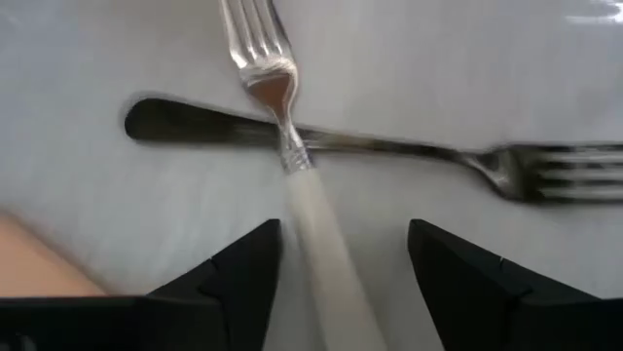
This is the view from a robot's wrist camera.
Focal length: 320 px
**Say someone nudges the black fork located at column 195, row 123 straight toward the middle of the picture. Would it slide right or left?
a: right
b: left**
a

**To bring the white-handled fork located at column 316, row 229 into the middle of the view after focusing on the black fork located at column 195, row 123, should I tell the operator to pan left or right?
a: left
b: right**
b

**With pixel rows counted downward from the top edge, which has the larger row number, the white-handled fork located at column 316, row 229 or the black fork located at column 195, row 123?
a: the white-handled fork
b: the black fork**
a

